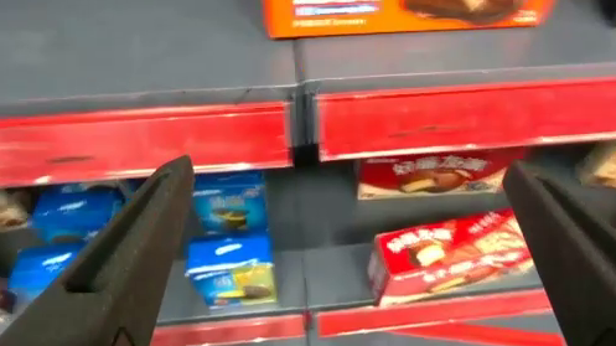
I'd like the distance from the camera to the red lip at (487, 117). (Unit: centimeters) A rough figure will do. Just the number.
25
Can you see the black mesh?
no
